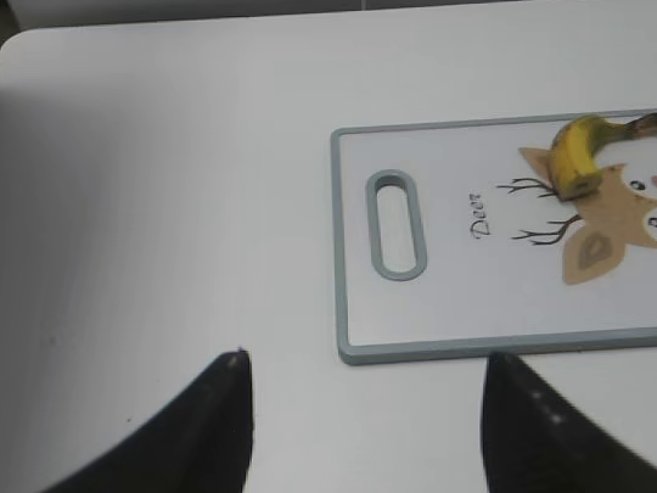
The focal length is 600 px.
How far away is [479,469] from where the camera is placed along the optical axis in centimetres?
34.0

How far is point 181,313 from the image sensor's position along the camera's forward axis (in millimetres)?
424

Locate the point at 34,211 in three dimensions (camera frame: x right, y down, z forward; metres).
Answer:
(-0.239, -0.029, 0.501)

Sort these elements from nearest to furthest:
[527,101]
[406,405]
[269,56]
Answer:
[406,405] → [527,101] → [269,56]

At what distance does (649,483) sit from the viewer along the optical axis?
0.073m

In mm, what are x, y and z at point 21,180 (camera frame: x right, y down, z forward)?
(-262, -56, 526)

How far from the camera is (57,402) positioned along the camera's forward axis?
38.9cm

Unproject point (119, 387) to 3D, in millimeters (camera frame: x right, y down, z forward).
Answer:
(-133, 90, 392)

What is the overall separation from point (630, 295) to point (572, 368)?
0.237ft

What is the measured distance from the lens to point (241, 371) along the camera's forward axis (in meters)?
0.110

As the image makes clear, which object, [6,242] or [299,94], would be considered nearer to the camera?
[6,242]

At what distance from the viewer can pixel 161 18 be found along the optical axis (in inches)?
28.20

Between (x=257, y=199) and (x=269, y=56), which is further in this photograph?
(x=269, y=56)

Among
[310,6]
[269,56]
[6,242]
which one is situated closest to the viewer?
[6,242]

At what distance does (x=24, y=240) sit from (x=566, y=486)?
1.595 feet

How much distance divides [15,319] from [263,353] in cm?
18.0

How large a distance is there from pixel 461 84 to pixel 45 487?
464 millimetres

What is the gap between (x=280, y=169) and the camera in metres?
0.511

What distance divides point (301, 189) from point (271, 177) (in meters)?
0.030

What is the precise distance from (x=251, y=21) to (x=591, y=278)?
0.461 m

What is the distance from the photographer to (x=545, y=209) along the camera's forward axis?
1.490 ft

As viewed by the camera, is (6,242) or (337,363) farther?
(6,242)

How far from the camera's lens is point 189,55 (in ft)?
2.075
